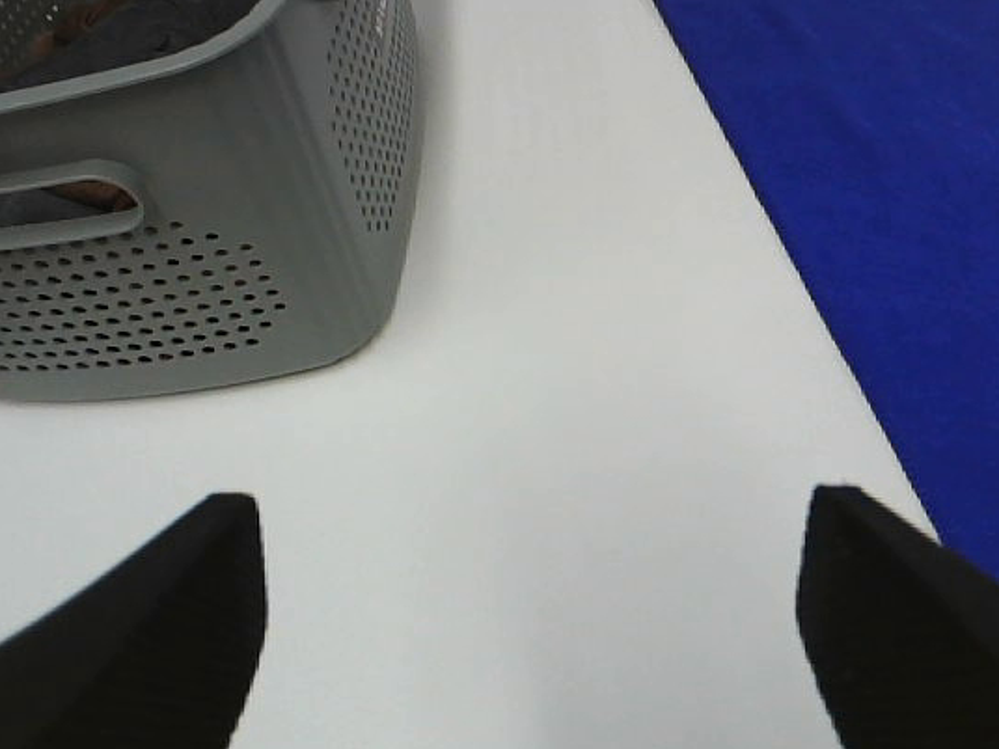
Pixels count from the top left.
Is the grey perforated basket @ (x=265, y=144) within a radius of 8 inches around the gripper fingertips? no
